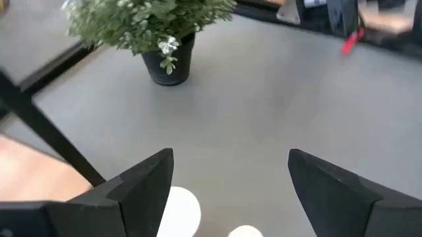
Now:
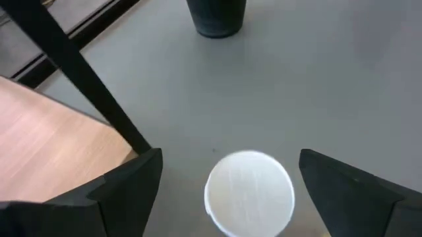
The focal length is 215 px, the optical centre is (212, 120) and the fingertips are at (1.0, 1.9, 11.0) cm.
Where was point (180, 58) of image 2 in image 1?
[135, 102]
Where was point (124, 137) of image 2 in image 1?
[80, 172]
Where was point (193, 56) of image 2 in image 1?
[147, 101]
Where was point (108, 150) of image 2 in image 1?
[67, 183]
